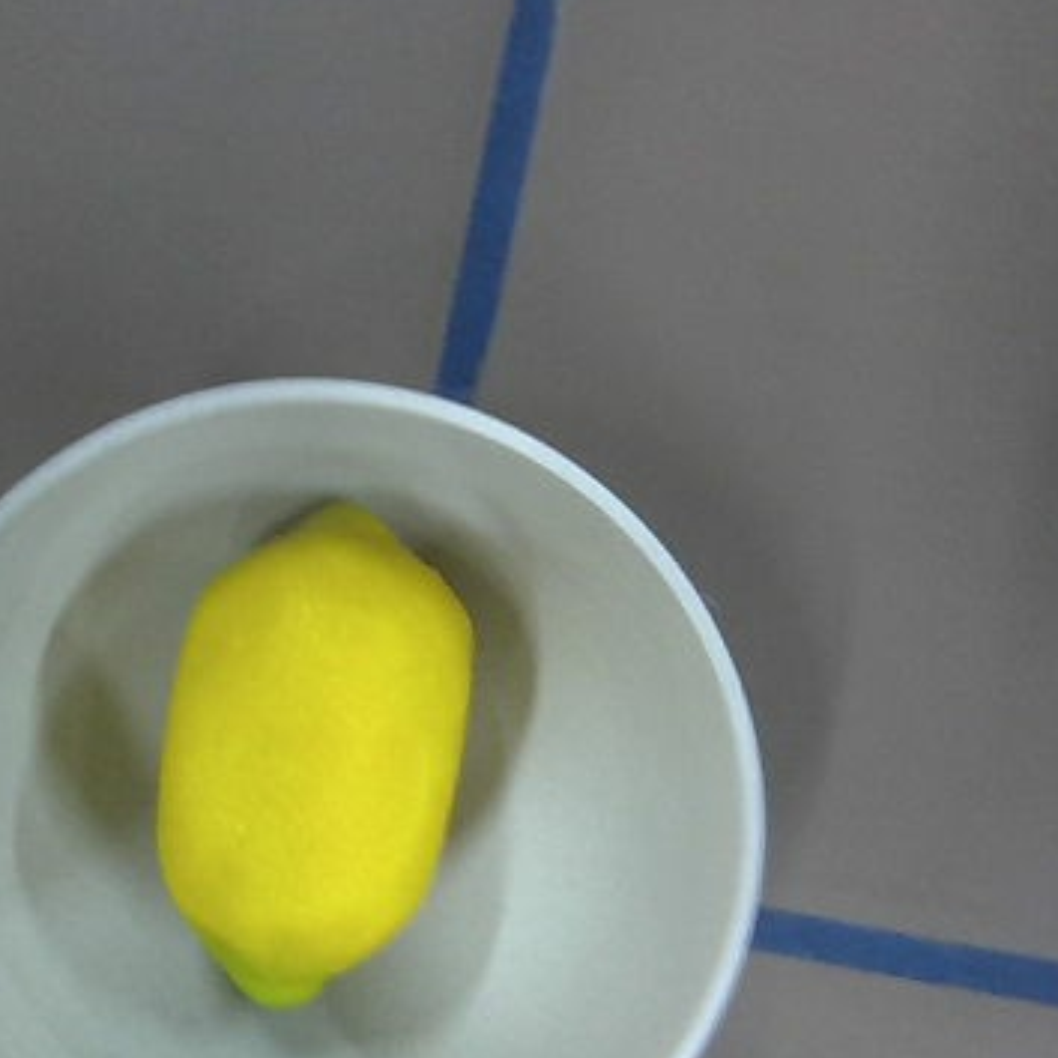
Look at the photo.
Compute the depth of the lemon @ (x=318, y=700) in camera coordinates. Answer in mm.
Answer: 248mm or so.
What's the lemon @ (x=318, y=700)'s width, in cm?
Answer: Probably around 5.4cm.
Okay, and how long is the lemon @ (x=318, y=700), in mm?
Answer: Probably 98mm.
